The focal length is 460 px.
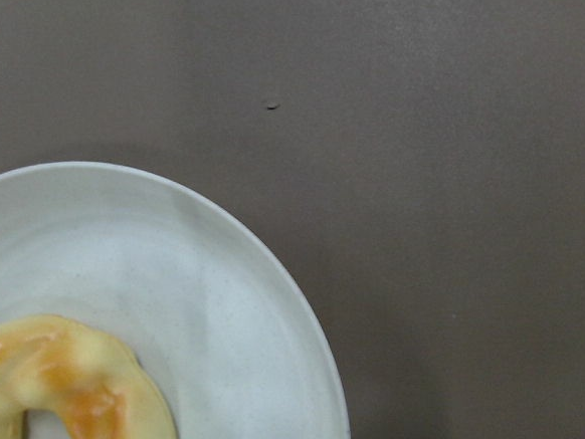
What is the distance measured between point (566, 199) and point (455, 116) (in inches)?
1.95

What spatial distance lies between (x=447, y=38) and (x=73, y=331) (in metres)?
0.179

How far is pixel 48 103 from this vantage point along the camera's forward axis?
0.200m

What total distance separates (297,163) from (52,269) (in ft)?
0.358

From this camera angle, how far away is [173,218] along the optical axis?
17.5cm

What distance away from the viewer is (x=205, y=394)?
18.2 cm

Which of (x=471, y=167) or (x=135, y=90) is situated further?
(x=135, y=90)

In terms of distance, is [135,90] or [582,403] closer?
[582,403]

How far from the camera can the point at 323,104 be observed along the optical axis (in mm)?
181

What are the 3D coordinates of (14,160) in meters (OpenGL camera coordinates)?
(-0.121, 0.026, -0.202)

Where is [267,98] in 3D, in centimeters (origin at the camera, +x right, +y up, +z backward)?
(-1.0, 4.8, -18.5)

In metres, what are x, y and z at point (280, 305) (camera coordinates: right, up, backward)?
(-0.004, -0.031, -0.169)

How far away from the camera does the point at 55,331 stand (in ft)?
0.577

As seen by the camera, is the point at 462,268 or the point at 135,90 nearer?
the point at 462,268

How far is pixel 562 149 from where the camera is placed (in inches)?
6.62

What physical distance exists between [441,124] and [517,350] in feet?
0.288

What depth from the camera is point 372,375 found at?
0.585 feet

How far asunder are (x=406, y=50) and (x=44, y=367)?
0.178 meters

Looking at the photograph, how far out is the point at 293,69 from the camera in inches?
7.22

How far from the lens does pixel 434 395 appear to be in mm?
175

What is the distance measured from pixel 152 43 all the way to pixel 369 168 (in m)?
0.104
